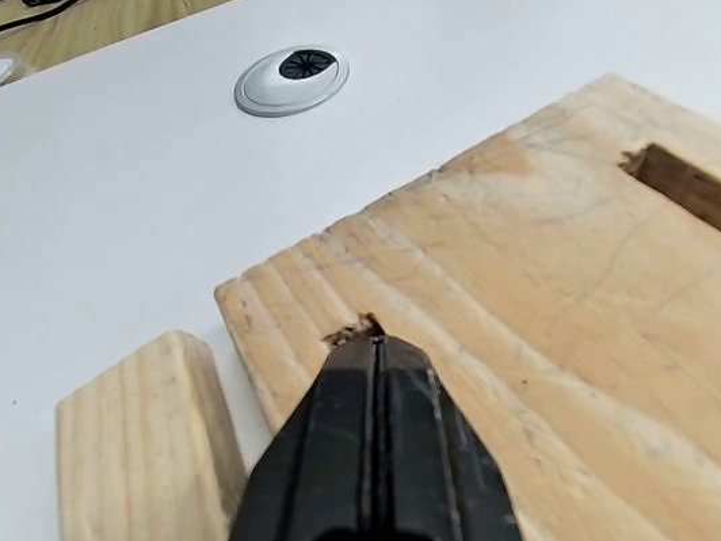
Prompt: If you measured straight from the surface at (537, 513) to the surface at (427, 358) with a ruler, what would you get?
Response: Approximately 34 mm

Prompt: If you measured straight from the surface at (355, 393) to the surface at (407, 247) with a ruler, what would you get?
Response: Approximately 52 mm

Prompt: If you measured straight from the surface at (512, 300) to the surface at (534, 311) with a ruler, what would you get?
Response: Approximately 5 mm

Prompt: Which has the lower depth value, the surface at (427, 358) or the surface at (359, 446)?
Response: The surface at (359, 446)

Prompt: Give me the depth of the surface at (512, 300).
Response: Approximately 96 mm

Prompt: Guess how far the surface at (537, 513) is from the lens.
Response: Approximately 69 mm

Prompt: Which has the larger distance to the camera, the surface at (355, 393) or the surface at (534, 311)?
Response: The surface at (534, 311)

